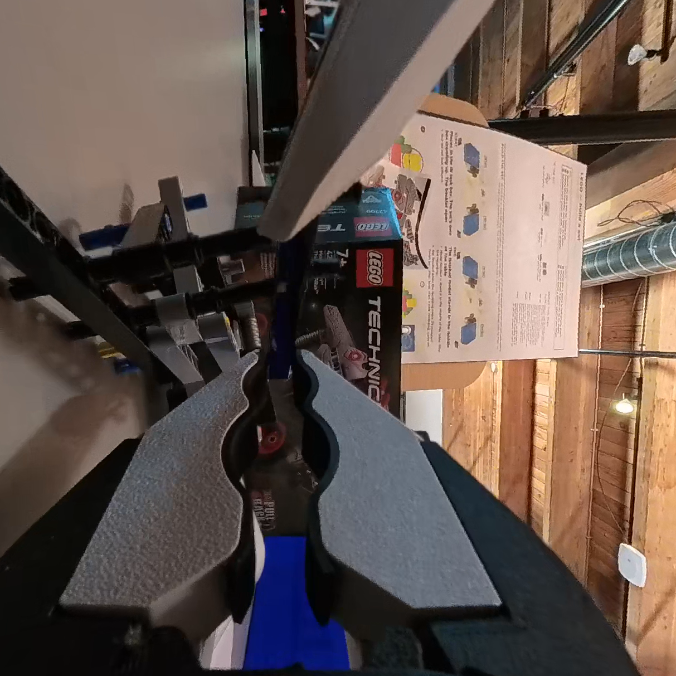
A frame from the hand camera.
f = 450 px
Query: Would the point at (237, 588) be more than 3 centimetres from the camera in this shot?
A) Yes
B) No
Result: A
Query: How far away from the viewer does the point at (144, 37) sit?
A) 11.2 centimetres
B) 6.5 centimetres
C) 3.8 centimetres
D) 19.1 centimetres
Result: D
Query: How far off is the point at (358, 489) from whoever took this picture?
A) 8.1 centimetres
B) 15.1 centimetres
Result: A
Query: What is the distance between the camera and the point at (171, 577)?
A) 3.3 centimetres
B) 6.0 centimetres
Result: B
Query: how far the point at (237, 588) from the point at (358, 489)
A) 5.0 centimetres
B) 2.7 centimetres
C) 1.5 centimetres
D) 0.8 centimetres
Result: B
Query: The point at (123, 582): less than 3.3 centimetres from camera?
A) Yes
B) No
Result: B
